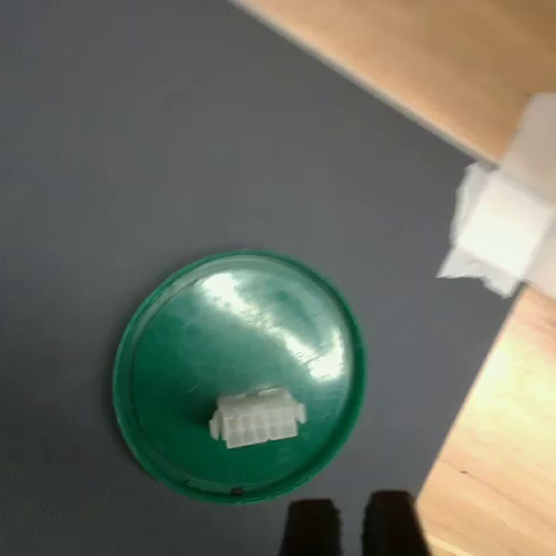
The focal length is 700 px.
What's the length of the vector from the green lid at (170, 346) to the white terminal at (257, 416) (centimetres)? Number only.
4.0
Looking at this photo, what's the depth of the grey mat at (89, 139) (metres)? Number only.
0.232
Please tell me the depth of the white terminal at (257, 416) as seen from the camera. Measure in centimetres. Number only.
22.4
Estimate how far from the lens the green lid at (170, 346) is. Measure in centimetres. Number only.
23.8
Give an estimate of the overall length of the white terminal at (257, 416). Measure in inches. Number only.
1.3
